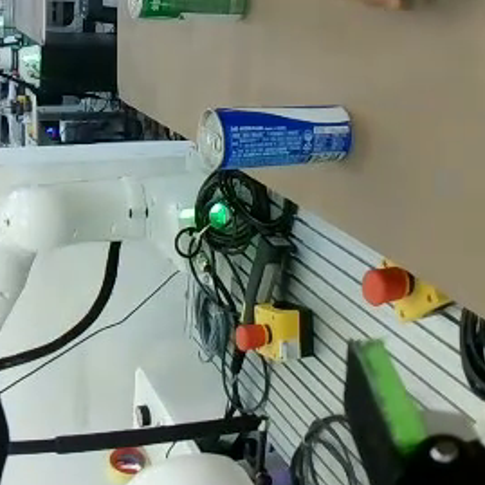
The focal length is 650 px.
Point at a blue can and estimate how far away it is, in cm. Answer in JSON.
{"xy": [274, 139], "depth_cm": 54.4}
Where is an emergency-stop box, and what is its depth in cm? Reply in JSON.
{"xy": [392, 289], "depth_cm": 60.2}
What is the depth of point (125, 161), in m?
2.063
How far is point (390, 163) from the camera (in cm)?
52.5
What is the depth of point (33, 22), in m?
3.037
